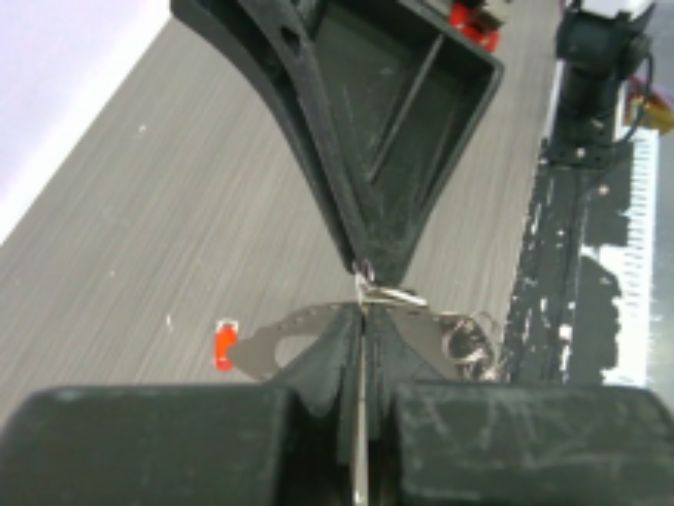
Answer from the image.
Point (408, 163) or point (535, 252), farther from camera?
Point (535, 252)
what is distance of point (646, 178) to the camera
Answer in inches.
19.3 inches
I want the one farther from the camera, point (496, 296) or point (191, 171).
Point (191, 171)
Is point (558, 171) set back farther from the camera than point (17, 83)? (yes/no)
No
